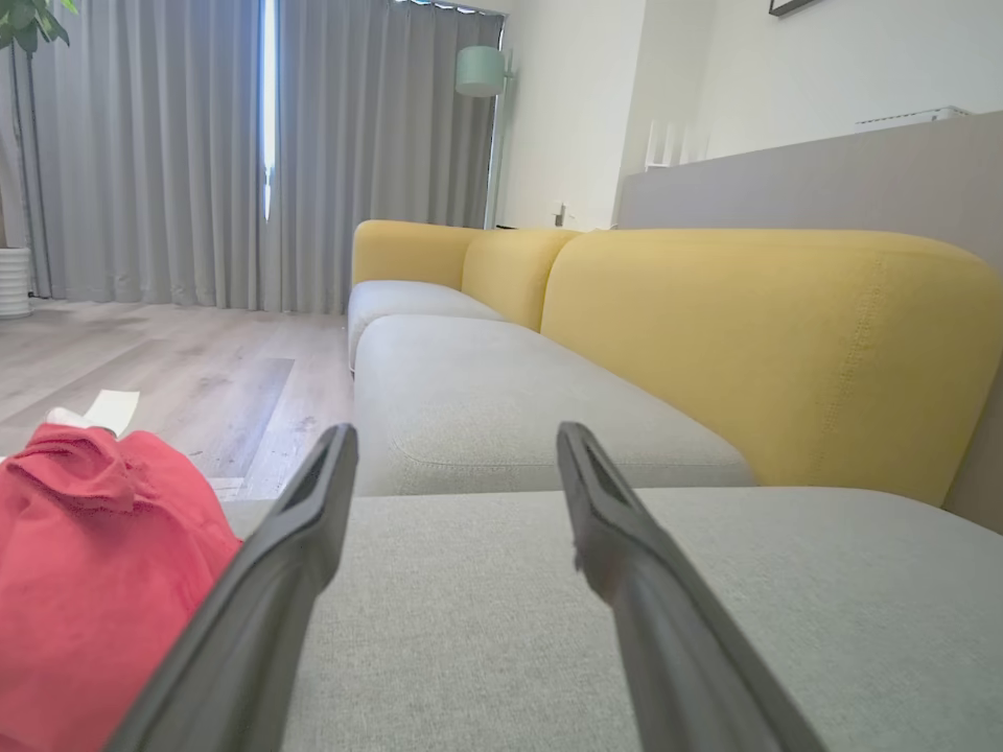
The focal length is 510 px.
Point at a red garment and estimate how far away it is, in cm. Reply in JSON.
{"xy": [65, 551], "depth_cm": 20.2}
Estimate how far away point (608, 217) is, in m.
1.91
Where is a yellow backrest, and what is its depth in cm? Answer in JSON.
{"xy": [813, 337], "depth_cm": 71.2}
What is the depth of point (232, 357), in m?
2.25
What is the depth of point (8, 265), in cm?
249.9
